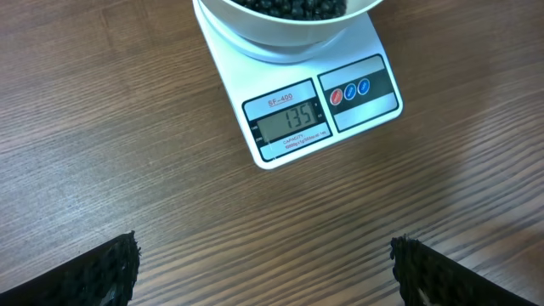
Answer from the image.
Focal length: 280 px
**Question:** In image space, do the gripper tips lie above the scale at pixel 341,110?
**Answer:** No.

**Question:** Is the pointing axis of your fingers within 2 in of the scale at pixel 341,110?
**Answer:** No

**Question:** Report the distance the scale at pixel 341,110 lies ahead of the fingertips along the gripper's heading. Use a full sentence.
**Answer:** Ignoring sideways offset, the scale at pixel 341,110 is ahead of the fingertips along the approach axis by 171 mm.

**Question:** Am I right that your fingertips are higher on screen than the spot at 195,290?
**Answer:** Yes.

